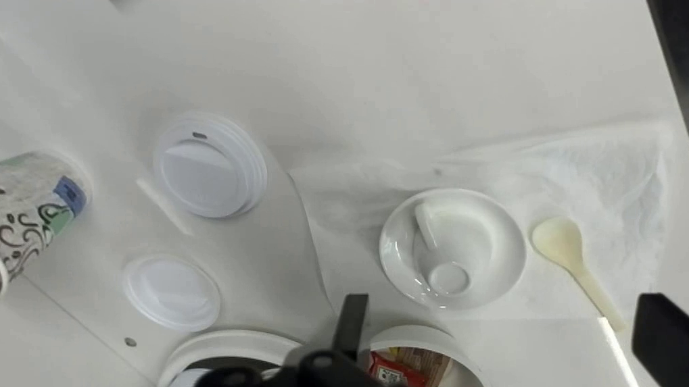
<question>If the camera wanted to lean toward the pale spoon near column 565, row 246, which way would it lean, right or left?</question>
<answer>Right.</answer>
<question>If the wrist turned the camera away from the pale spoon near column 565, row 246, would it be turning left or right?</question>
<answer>Left.</answer>
